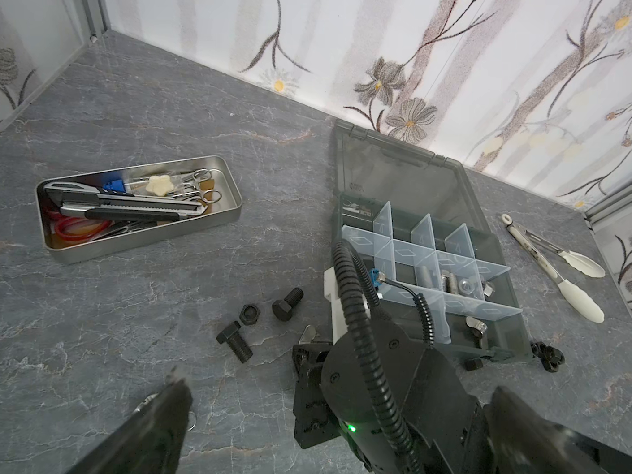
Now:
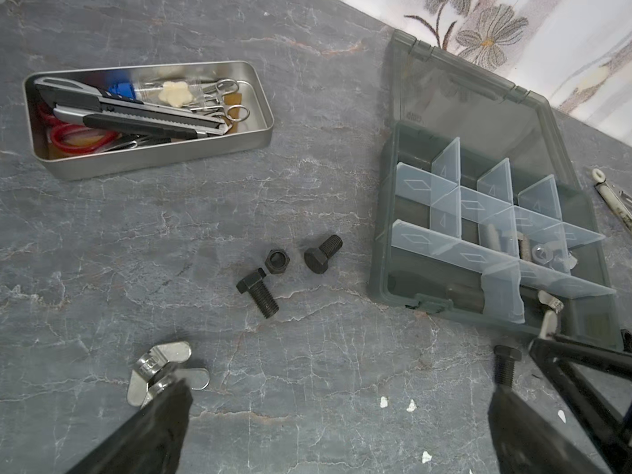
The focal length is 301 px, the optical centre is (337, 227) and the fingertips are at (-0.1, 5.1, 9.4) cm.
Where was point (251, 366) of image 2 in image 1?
[231, 406]
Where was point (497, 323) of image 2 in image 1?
[435, 346]
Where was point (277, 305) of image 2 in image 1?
[251, 351]
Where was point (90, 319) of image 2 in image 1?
[90, 380]
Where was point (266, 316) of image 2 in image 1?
[242, 362]
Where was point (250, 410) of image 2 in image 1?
[231, 445]
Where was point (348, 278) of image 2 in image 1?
[310, 322]
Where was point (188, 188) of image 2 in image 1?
[172, 260]
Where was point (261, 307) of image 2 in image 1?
[238, 354]
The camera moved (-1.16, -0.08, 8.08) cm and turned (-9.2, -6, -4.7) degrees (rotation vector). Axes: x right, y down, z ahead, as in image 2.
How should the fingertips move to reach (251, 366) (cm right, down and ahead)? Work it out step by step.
Same point in image 1: (231, 406)
Lens distortion: small, but non-square pixels can throw off triangulation
Depth by eye ≈ 26.0 cm
Right of the camera ≈ -7.5 cm
Down from the camera ≈ 11.3 cm
From the fingertips = (right, down, depth) − fingertips = (-7.5, 11.3, 26.0) − (-0.1, 5.1, 9.4) = (-7.4, 6.2, 16.6) cm
Is that point where the fingertips would close? no
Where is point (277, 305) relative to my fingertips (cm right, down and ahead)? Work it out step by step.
Same point in image 1: (251, 351)
Lens distortion: small, but non-square pixels can throw off triangulation
Depth by eye ≈ 27.2 cm
Right of the camera ≈ -5.5 cm
Down from the camera ≈ 6.6 cm
From the fingertips = (right, down, depth) − fingertips = (-5.5, 6.6, 27.2) − (-0.1, 5.1, 9.4) = (-5.4, 1.5, 17.8) cm
Is that point where the fingertips would close? no
